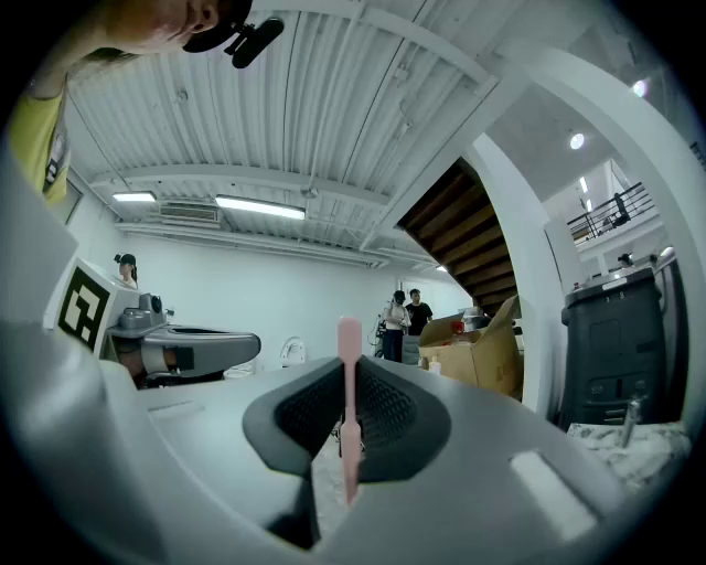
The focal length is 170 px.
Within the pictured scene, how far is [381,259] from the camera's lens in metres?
3.247

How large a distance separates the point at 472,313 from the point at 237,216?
414.9cm

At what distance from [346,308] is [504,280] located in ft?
8.888

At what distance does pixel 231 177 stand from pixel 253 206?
45.1cm

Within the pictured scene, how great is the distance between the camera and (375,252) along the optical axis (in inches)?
119.43

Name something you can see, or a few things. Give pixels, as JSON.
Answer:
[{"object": "slim pink toothbrush", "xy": [348, 396]}]

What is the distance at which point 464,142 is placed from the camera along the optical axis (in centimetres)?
102.1

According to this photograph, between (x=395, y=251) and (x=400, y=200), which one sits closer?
(x=400, y=200)

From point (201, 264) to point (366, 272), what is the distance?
335.9 centimetres

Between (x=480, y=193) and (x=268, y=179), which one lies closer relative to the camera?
(x=480, y=193)

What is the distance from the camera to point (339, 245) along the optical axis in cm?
348.5

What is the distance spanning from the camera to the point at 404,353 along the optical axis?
173.5cm

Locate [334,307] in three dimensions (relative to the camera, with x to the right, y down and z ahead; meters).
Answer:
(-0.347, 0.541, 3.129)

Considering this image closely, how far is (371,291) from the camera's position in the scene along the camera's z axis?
3.451 meters

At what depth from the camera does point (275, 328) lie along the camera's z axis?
106.14 inches

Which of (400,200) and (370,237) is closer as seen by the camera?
(400,200)

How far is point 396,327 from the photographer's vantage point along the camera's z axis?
242.7 cm

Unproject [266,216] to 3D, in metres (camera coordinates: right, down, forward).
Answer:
(-1.482, -1.063, 2.573)
